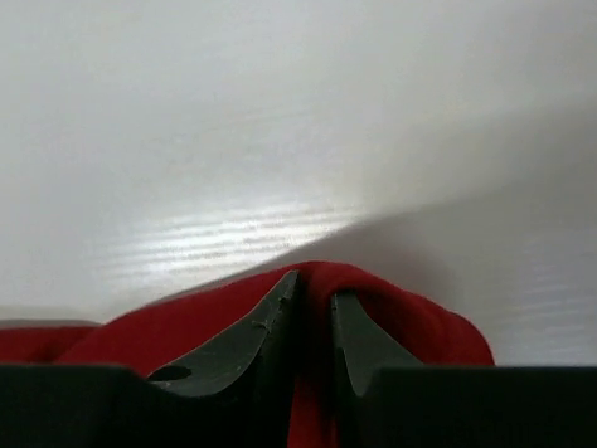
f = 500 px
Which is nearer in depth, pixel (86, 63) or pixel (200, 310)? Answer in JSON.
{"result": "pixel (200, 310)"}
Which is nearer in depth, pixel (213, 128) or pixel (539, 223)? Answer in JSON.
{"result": "pixel (539, 223)"}
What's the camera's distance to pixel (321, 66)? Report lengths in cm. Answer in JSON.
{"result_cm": 18.7}
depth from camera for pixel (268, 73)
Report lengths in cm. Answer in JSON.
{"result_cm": 19.3}
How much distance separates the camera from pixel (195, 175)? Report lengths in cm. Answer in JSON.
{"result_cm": 20.6}
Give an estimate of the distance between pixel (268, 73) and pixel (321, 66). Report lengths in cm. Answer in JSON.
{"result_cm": 2.1}
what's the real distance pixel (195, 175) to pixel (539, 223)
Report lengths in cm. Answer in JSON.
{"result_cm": 13.5}
